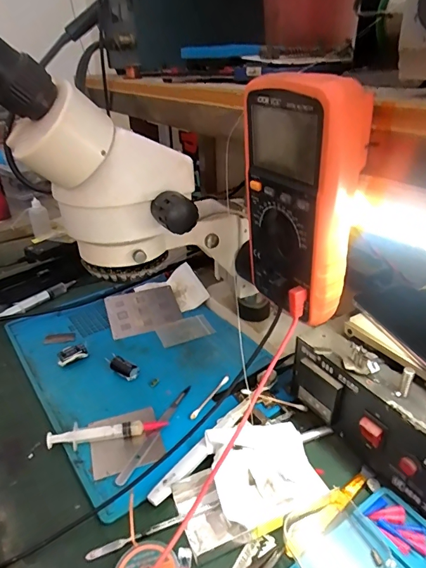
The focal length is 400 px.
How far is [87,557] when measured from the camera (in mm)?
299

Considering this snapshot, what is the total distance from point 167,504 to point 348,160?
0.991ft

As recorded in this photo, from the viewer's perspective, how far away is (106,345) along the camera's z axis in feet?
1.702

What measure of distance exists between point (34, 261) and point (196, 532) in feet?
1.764

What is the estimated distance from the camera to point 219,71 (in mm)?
438

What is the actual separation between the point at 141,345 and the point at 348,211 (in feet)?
1.085

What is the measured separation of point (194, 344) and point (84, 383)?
0.139m

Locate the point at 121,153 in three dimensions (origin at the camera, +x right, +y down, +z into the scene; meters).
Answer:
(-0.072, -0.102, 0.310)

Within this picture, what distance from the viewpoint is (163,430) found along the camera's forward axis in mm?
395

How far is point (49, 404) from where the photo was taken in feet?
1.402

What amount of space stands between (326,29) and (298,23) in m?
0.037

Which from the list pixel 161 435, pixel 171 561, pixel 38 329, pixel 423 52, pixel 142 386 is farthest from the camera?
pixel 38 329

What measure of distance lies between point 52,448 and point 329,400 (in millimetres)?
266

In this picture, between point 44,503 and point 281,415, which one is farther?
point 281,415

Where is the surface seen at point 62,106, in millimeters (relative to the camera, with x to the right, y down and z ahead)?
(-104, -123, 274)

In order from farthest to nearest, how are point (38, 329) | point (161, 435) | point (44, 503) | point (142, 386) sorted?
1. point (38, 329)
2. point (142, 386)
3. point (161, 435)
4. point (44, 503)

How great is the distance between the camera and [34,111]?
287 millimetres

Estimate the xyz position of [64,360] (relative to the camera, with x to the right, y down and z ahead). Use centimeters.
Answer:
(-18.0, 9.2, 47.9)

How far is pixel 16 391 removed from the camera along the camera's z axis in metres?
0.451

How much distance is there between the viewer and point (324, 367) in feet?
1.205

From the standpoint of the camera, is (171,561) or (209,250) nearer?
(171,561)

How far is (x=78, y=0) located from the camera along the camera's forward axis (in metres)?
1.034

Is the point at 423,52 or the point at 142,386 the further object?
the point at 142,386
